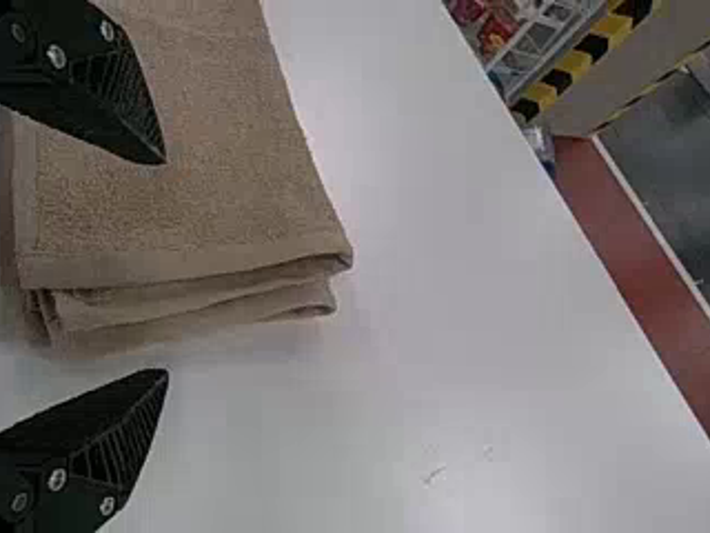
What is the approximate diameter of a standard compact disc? A standard compact disc is approximately 12 centimetres in diameter.
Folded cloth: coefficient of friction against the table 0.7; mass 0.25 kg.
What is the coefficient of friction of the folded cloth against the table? The coefficient of friction of the folded cloth against the table is 0.7.
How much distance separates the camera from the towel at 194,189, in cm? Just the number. 27.9
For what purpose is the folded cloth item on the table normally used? Drying hands or the body
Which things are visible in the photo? Folded towel, white table, gripper fingers, striped edging, floor
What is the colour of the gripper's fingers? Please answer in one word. Black
